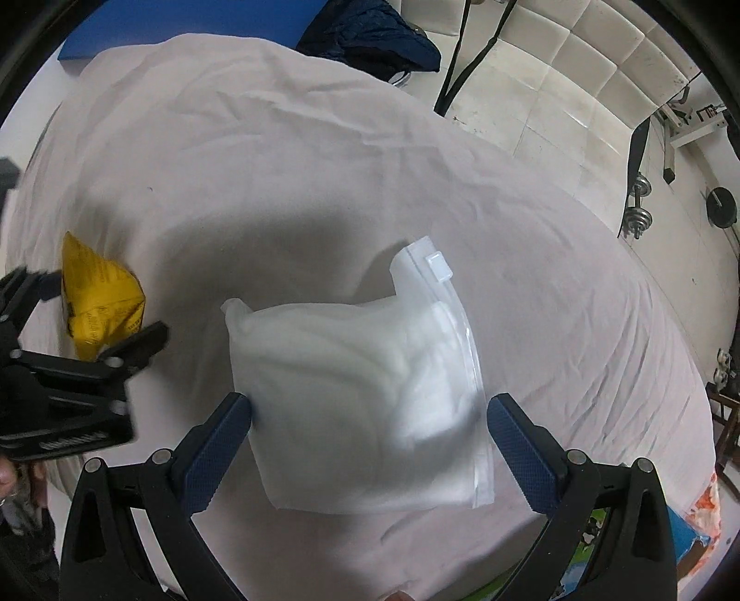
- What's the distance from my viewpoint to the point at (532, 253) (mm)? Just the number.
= 120
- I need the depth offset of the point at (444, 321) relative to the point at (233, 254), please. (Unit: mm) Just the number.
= -32
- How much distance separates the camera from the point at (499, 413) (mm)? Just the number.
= 96
